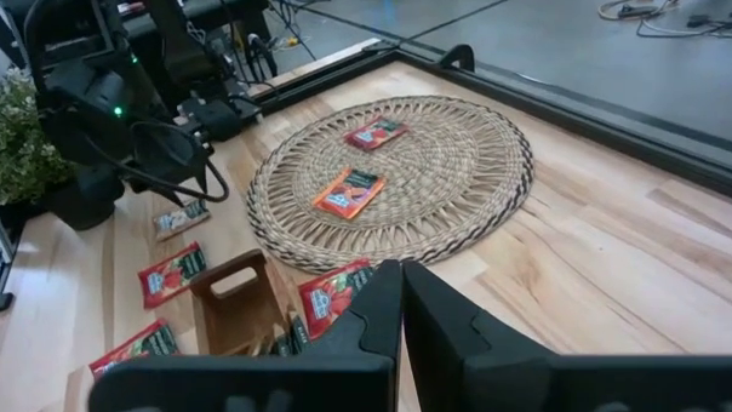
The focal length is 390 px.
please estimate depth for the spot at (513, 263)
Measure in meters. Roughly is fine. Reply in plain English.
Its depth is about 0.38m.
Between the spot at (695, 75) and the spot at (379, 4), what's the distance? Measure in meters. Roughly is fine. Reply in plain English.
2.90m
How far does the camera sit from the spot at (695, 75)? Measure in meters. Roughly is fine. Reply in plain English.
The depth is 2.17m.
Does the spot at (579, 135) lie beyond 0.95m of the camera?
no
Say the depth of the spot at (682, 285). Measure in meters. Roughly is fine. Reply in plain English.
The camera is 0.33m from the spot at (682, 285).
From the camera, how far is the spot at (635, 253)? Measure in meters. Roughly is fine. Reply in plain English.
Roughly 0.36m from the viewpoint.
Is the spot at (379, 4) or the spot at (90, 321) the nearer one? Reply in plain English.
The spot at (90, 321) is closer to the camera.
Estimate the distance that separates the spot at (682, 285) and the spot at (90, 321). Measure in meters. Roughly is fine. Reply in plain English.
Somewhere around 0.57m.
